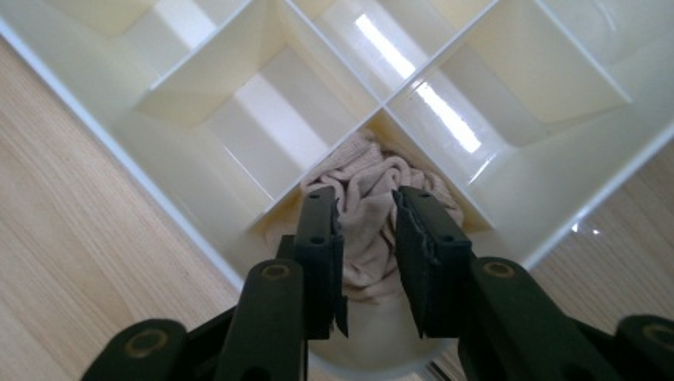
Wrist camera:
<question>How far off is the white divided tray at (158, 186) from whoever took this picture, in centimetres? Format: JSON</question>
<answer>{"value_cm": 9.0}</answer>
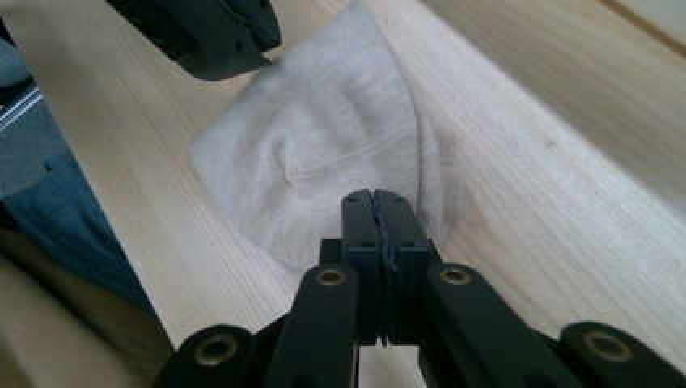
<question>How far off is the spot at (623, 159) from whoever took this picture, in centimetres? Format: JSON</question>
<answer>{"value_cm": 12.0}</answer>
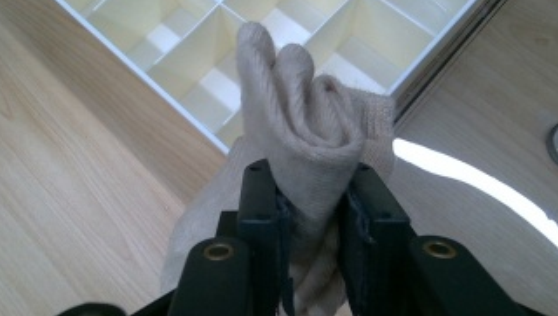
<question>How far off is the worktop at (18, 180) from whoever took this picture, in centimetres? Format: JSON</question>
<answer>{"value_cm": 25.8}</answer>
